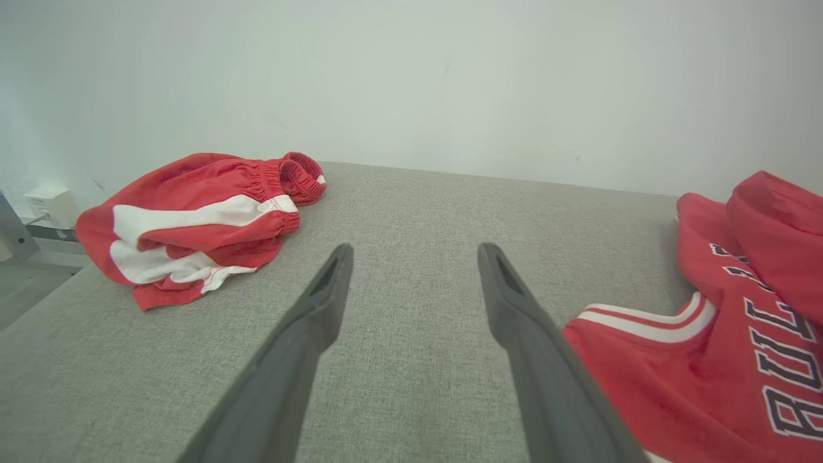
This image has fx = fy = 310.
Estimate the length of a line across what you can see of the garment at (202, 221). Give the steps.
Real size ~ 22.7 cm
Endpoints: (101, 270), (318, 165)
Apparent size = sqrt((318 - 101)**2 + (270 - 165)**2) = 241 px
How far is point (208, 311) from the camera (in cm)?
21.6
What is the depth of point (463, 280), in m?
0.247
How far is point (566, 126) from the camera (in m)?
0.560
